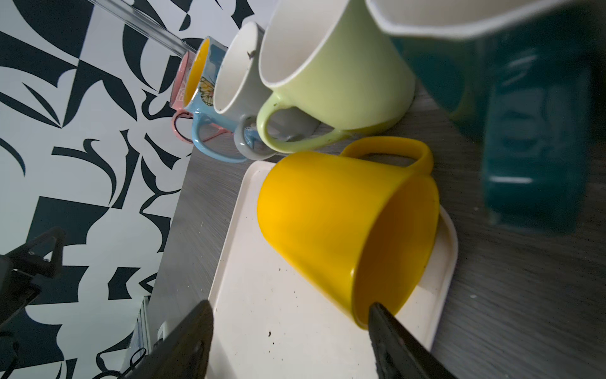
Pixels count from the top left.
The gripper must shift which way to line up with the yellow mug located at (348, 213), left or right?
Right.
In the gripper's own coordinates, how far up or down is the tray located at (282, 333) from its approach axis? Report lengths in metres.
0.129 metres down.
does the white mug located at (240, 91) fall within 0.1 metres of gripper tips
No.
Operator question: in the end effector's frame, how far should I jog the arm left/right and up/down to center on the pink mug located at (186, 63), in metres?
0.157 metres to the left; 0.105 metres up.
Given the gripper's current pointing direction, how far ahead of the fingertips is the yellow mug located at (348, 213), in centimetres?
2.1 centimetres.
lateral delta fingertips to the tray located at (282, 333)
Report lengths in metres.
0.010 metres to the left.
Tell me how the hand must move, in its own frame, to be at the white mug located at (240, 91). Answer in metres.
0.044 metres to the left; 0.078 metres up; 0.127 metres forward.
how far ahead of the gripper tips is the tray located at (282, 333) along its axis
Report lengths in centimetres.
7.0 centimetres.
